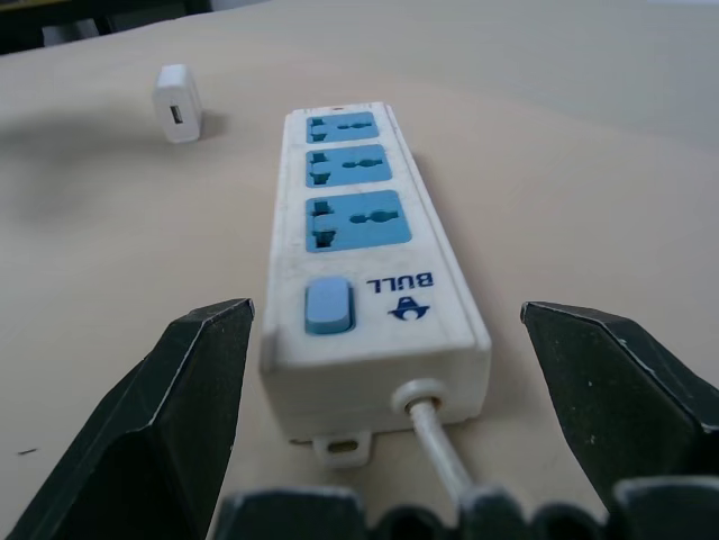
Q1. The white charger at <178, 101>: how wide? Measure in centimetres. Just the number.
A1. 2.8

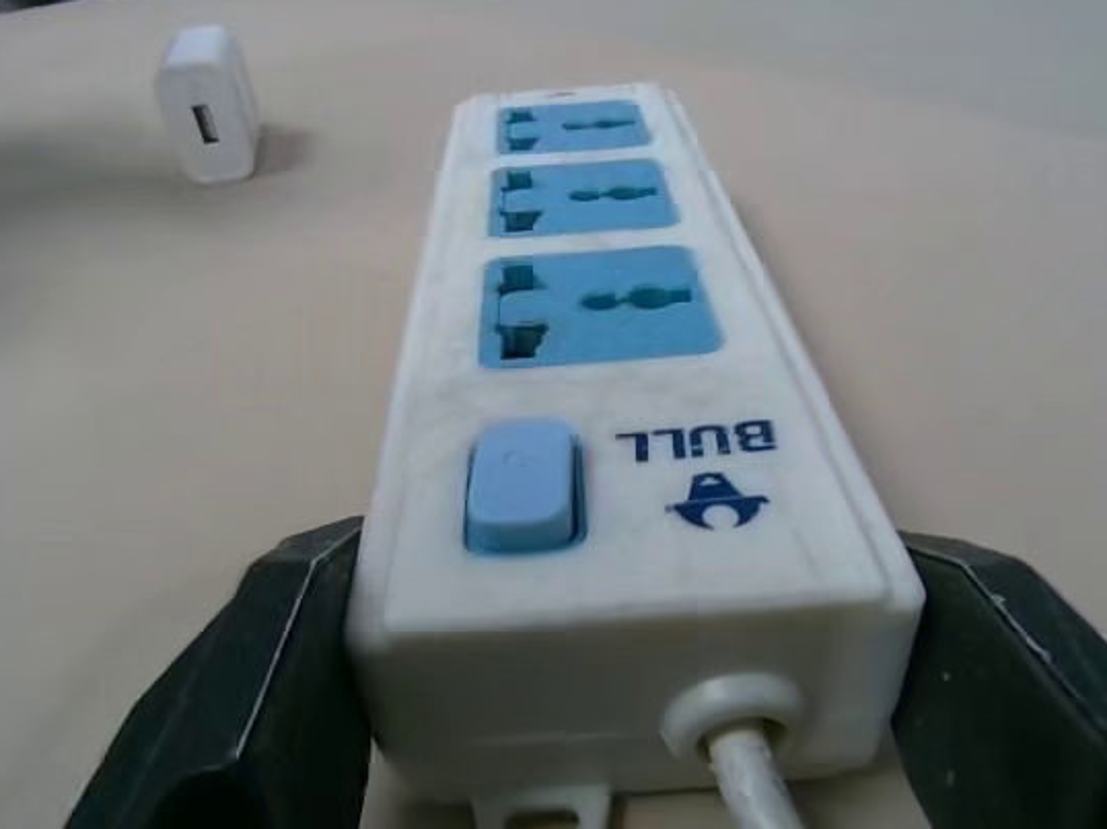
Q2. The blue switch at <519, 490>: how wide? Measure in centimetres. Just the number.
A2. 1.2

